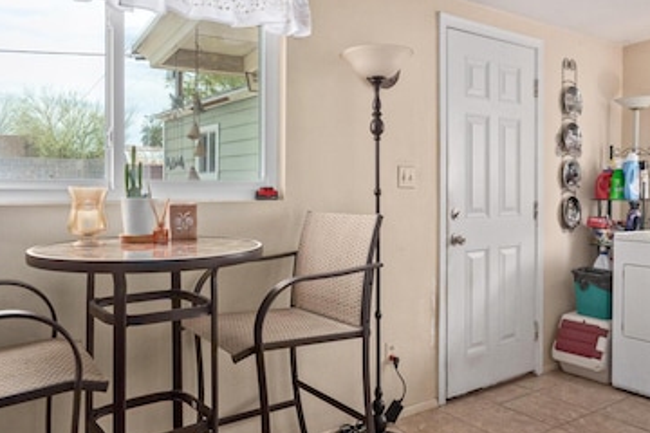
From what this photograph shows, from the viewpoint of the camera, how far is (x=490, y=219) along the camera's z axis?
3.14 metres

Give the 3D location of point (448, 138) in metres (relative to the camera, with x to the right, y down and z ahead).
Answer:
(0.67, -0.43, 2.90)

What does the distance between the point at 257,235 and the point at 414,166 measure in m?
0.97

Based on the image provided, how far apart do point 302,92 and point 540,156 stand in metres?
1.79

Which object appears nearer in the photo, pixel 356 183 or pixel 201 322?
pixel 201 322

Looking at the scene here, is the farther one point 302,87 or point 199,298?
point 302,87

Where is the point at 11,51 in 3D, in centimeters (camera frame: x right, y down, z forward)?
(-108, -57, 177)

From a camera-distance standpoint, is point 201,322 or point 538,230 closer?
point 201,322

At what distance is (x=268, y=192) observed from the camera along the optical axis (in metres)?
2.26

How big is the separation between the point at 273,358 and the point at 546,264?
2.00m

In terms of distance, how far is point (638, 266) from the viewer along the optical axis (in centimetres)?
318

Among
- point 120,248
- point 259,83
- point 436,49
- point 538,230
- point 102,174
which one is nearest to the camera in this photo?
point 120,248

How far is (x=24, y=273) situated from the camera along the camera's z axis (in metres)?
1.77

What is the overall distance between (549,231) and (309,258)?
2001 mm

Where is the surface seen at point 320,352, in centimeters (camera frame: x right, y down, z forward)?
(-2, 61, 249)

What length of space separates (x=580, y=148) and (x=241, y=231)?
8.35ft

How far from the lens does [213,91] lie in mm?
2194

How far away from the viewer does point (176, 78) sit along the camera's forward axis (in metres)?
2.08

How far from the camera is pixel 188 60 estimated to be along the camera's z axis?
83.8 inches

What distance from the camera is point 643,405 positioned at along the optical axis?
3053mm

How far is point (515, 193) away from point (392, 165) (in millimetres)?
997

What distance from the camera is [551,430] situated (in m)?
2.71

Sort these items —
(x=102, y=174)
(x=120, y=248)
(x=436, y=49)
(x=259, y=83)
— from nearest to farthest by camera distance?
1. (x=120, y=248)
2. (x=102, y=174)
3. (x=259, y=83)
4. (x=436, y=49)
